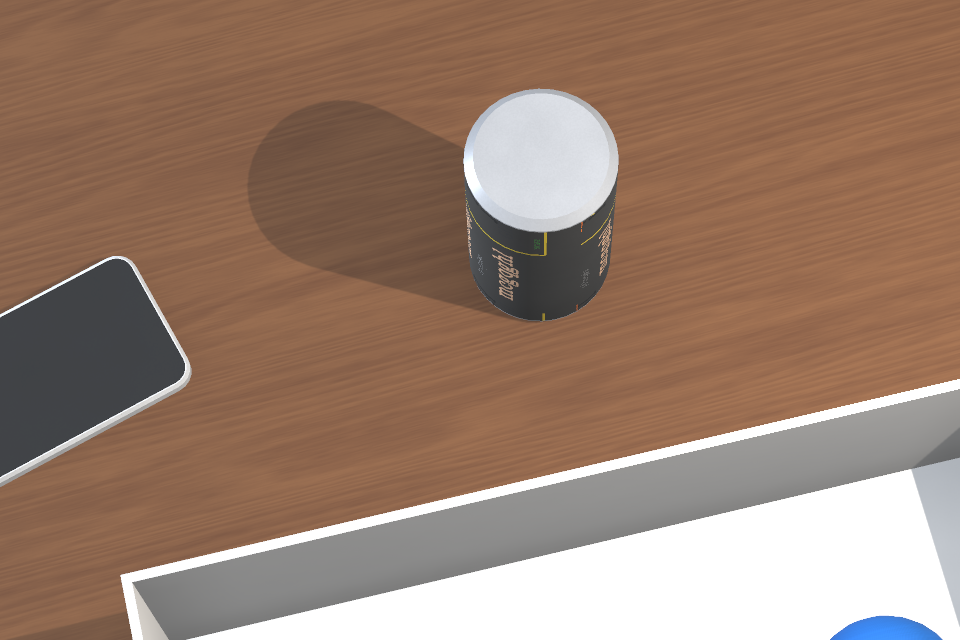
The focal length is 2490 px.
Prompt: How much is the width of the can?
[1] 0.06m
[2] 0.13m
Response: 1

